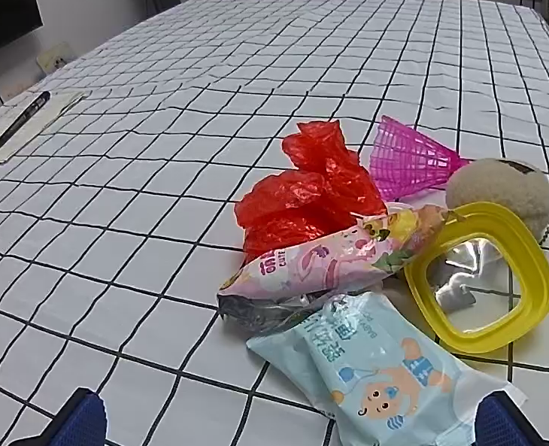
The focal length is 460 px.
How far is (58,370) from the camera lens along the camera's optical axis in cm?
22.3

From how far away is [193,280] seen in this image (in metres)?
0.268

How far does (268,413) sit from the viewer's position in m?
0.192

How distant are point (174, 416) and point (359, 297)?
10.1 centimetres

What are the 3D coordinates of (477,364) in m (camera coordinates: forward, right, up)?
(0.198, 0.097, -0.066)

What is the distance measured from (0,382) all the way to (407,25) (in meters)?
0.701

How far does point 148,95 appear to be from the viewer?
52.2 cm

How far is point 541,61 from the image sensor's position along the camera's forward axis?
524 millimetres

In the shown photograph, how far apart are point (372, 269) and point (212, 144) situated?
24.4cm

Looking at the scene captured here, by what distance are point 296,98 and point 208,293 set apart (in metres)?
0.268

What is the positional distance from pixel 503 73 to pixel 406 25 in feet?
0.770

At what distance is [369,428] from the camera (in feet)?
0.502

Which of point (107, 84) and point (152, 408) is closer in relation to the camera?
point (152, 408)

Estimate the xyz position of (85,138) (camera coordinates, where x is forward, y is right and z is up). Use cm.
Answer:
(45.6, -20.0, 9.2)

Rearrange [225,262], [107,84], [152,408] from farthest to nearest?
[107,84] > [225,262] > [152,408]

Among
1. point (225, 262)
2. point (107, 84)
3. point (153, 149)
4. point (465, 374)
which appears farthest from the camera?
point (107, 84)

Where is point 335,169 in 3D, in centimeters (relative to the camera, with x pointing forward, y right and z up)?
(24.1, 3.2, 2.8)

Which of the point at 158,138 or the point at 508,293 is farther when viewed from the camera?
the point at 158,138

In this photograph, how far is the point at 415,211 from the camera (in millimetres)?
202

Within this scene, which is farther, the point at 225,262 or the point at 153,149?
the point at 153,149

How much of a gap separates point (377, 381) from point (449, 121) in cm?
29.6

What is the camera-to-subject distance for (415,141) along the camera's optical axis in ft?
0.968

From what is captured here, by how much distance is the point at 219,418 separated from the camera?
0.634 feet
